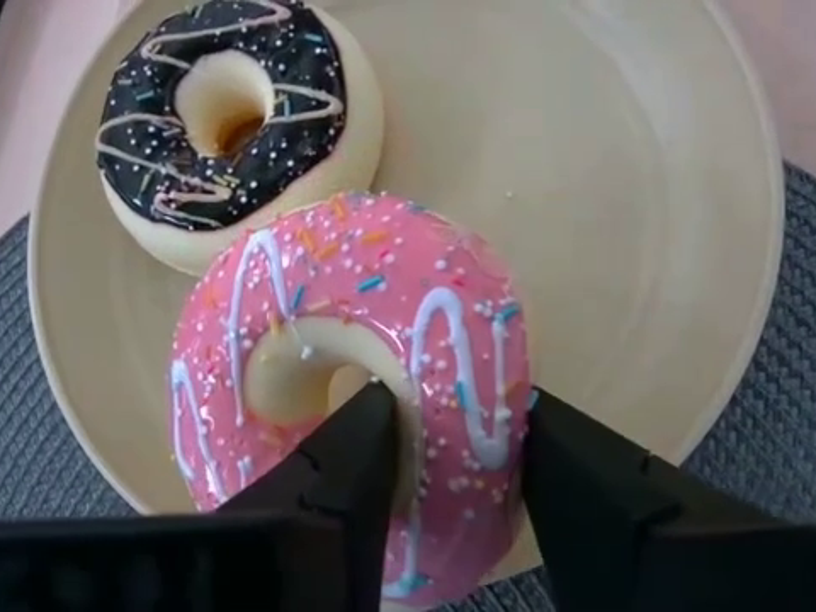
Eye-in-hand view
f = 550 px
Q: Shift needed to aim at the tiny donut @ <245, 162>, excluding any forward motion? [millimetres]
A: 53 mm to the left / 43 mm up
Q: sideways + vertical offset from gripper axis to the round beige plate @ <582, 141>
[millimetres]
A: 37 mm to the right / 47 mm up
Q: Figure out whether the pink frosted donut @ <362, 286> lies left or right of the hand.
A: left
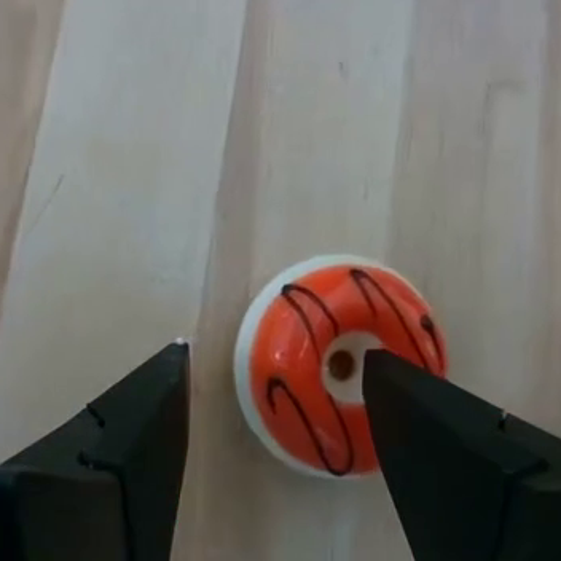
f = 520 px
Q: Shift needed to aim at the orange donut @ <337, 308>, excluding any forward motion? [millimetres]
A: 11 mm to the right / 13 mm up
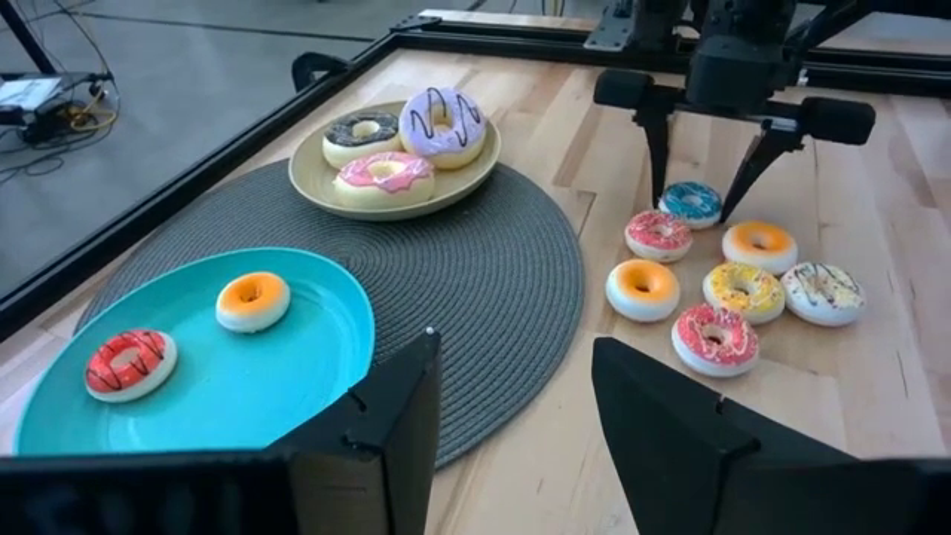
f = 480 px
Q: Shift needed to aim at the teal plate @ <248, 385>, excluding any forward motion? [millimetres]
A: 154 mm to the left / 113 mm down
